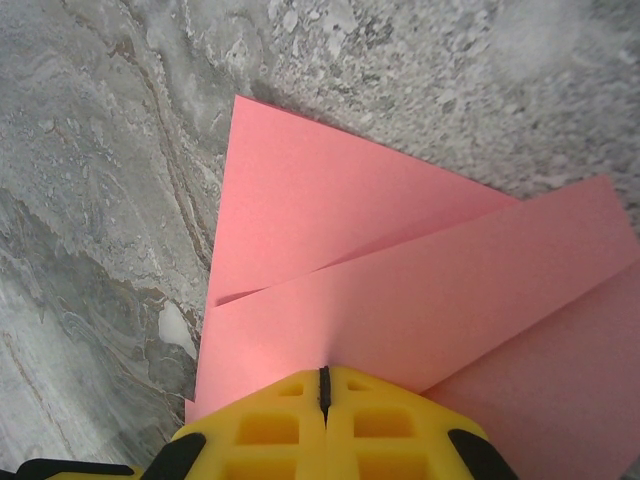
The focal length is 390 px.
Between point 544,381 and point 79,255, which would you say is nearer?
point 544,381

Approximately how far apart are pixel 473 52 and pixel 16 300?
0.927ft

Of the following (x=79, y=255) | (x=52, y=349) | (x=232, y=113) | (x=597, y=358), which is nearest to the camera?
(x=597, y=358)

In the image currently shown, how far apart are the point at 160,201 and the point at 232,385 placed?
0.202ft

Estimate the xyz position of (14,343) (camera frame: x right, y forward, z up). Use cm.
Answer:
(-20.5, 25.8, -6.9)

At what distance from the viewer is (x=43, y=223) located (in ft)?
0.610

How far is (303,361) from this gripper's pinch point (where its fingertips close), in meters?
0.009

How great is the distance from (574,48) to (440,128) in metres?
0.021

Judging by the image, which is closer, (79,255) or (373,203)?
(373,203)

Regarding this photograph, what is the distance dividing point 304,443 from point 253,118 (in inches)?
2.70

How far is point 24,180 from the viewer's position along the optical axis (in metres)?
0.190

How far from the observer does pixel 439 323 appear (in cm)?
7.4

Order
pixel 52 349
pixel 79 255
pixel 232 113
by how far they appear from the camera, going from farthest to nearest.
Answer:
pixel 52 349, pixel 79 255, pixel 232 113

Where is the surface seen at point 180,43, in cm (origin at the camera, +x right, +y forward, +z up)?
(-3.8, 10.3, 5.3)

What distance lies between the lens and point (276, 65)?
86mm

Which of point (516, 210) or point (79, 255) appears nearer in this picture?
point (516, 210)

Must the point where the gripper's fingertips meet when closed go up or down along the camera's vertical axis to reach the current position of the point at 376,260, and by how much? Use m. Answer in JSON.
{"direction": "up", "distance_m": 0.031}

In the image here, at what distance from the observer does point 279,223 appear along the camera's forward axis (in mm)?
92

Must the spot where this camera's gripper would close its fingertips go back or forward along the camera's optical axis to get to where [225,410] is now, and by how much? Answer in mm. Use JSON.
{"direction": "back", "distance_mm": 22}

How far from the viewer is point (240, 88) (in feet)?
0.308

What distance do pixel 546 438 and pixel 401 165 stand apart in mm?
54

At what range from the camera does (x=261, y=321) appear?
0.104 meters

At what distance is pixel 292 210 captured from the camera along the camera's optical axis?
8.9cm

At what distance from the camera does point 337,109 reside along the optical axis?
8.0 cm

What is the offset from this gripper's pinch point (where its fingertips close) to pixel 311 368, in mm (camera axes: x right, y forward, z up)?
(-3, 3, 4)

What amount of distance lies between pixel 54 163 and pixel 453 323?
0.173 m

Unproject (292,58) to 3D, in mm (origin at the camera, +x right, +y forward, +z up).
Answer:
(-6, 84, 39)
